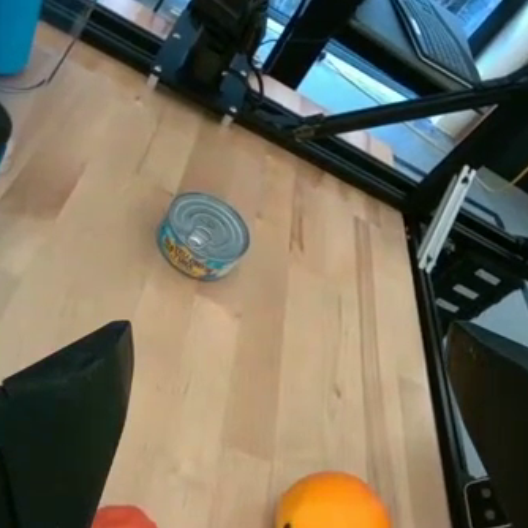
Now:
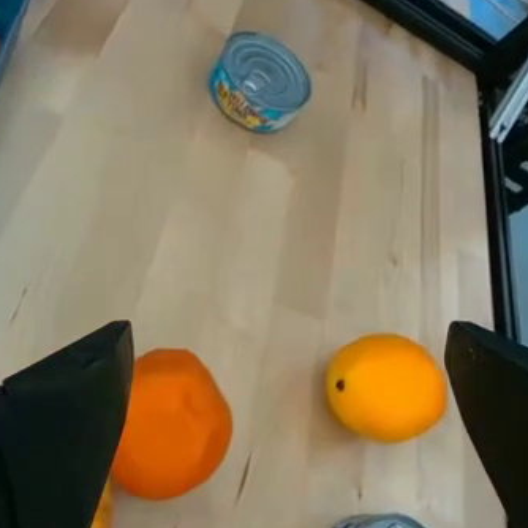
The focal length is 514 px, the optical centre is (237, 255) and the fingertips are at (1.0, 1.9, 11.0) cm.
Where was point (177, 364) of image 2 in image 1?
[125, 521]
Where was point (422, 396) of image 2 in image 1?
out of view
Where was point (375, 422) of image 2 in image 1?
out of view
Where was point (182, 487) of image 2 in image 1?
out of view
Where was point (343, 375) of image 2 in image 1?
[290, 518]
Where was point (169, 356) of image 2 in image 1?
[117, 513]
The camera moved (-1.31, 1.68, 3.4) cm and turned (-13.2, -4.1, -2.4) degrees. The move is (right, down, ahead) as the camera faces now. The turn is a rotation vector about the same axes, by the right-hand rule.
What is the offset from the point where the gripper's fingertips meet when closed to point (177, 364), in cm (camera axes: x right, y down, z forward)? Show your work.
Same point in image 1: (125, 521)
Lens distortion: small, but the point shifts too little to triangulate reliably
Estimated depth: about 27.1 cm
Right of the camera = (x - centre x) * depth / focal length = (177 - 237) * 27.1 / 514 = -3.2 cm
Down from the camera = (y - centre y) * depth / focal length = (364 - 255) * 27.1 / 514 = 5.7 cm
Offset = (right, down, depth) - fingertips = (-3.2, 5.7, 27.1) - (1.0, 1.9, 11.0) = (-4.2, 3.8, 16.1) cm
Would the fingertips close on that exact spot? no
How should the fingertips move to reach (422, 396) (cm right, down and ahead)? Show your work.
Same point in image 1: out of view, so can't triangulate
Estimated depth: about 31.8 cm
Right of the camera: about 11.6 cm
Down from the camera: about 8.8 cm
Offset = (right, down, depth) - fingertips = (11.6, 8.8, 31.8) - (1.0, 1.9, 11.0) = (10.6, 6.9, 20.8) cm
Would the fingertips close on that exact spot? no
